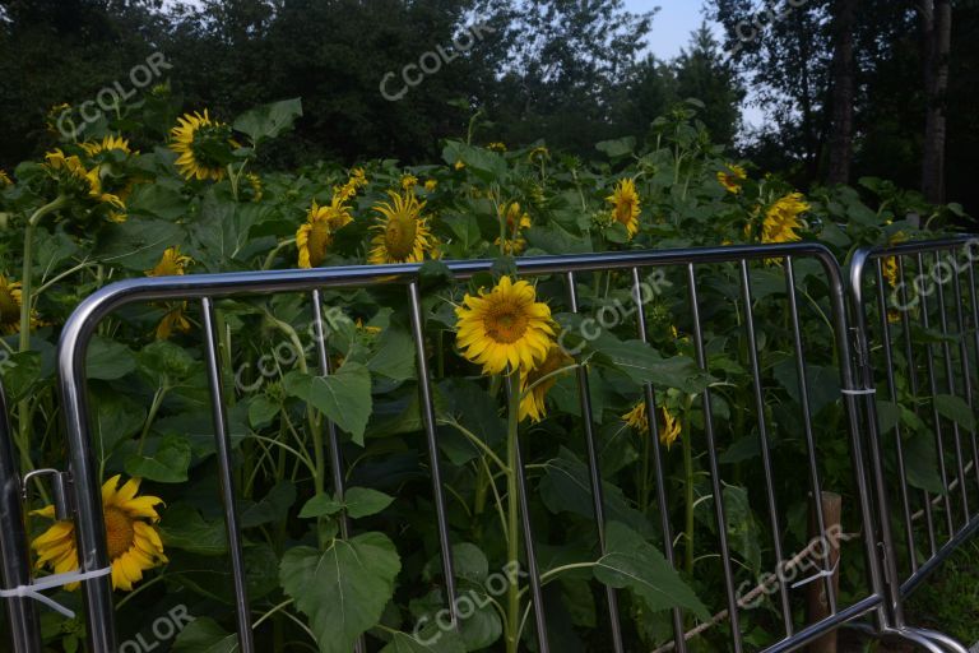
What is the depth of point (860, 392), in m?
2.77
